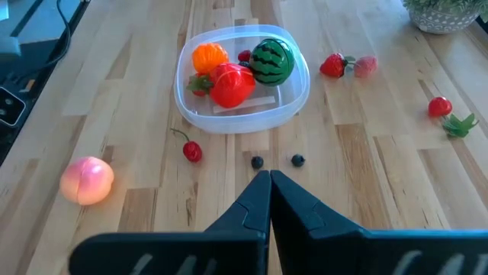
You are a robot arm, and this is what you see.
- The berry located at x=297, y=160 is the goal: which vertical direction on screen gets the toy watermelon located at x=271, y=62 there?
= down
- Fingers open to 96 millimeters. Is the toy watermelon located at x=271, y=62 too wide for them? Write 1 for yes and 0 for no.
= 0
